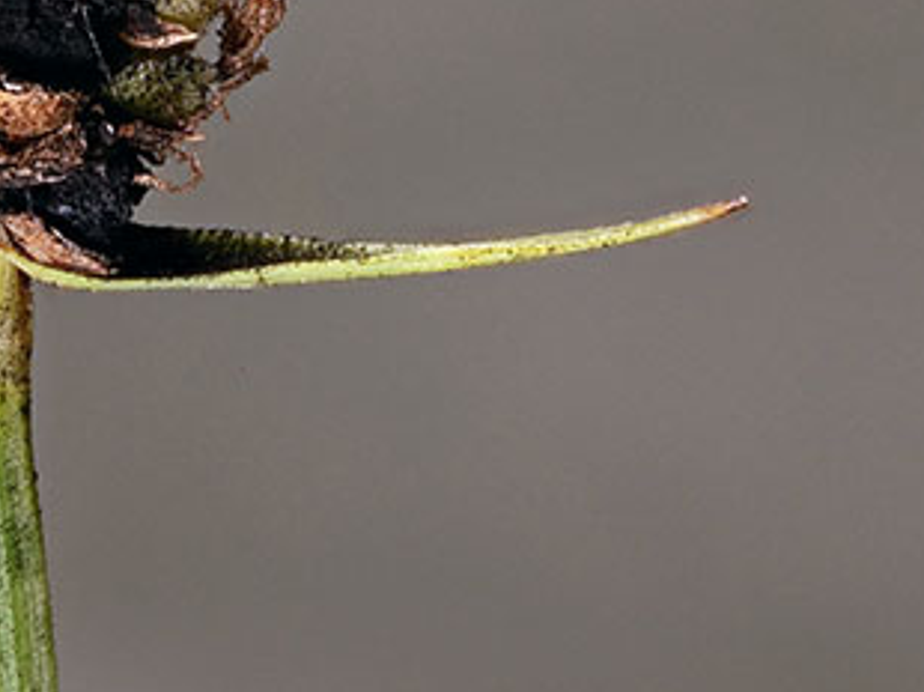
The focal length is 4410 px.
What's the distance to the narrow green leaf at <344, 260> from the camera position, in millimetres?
86

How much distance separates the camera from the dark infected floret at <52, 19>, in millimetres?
91

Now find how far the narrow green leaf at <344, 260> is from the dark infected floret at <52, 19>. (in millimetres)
9

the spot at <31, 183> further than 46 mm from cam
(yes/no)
yes

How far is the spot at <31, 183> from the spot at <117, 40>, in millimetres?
4

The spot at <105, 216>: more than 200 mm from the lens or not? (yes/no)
no

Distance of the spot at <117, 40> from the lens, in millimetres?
91

